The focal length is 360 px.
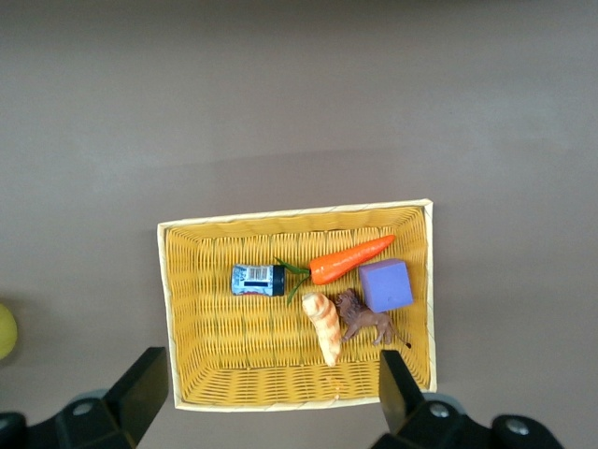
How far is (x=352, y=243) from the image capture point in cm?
56.0

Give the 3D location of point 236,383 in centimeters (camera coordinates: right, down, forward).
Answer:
(-9.7, 23.7, 54.0)

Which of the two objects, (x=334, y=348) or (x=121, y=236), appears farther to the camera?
(x=121, y=236)

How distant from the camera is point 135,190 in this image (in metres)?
0.560

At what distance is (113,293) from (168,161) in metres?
0.227

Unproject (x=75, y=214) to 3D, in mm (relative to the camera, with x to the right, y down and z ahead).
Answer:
(-354, -18, 562)

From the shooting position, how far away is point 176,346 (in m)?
0.522

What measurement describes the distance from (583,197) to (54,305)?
85.2 centimetres

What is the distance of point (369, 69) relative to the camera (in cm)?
54.9

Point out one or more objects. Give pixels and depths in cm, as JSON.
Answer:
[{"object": "tape", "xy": [5, 329], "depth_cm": 55.5}]

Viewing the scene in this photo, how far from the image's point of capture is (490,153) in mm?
556

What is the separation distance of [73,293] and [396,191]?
536 millimetres

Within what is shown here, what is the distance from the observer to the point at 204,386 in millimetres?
537

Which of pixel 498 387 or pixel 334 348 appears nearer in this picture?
pixel 334 348

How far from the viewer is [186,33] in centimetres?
54.3

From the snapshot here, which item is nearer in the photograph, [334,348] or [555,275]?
[334,348]

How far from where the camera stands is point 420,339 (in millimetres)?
517

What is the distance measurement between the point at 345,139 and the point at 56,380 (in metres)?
0.602
